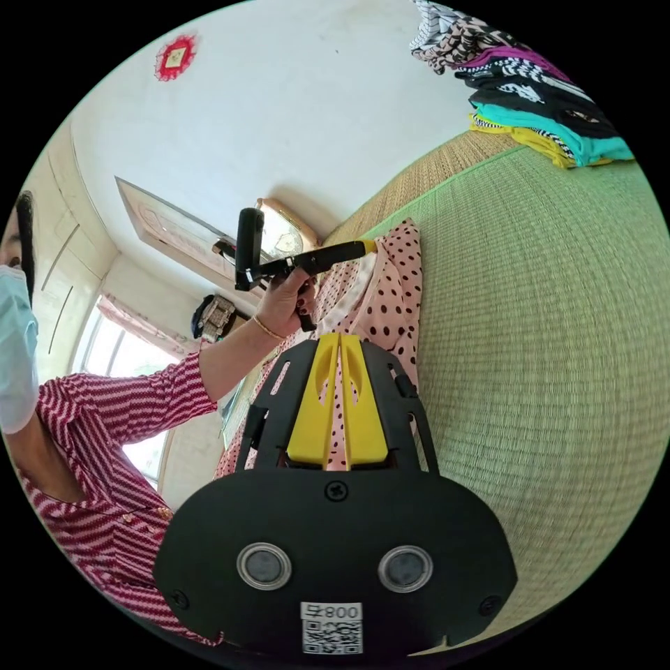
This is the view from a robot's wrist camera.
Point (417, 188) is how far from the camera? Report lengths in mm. It's 372 mm away.
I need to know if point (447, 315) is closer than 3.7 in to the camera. No.
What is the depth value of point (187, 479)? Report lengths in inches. I'd say 82.7 in.
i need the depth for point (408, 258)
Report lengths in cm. 24.4 cm from the camera.
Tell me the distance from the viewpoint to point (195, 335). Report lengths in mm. It's roughly 1963 mm from the lens.
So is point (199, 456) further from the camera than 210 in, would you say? No.
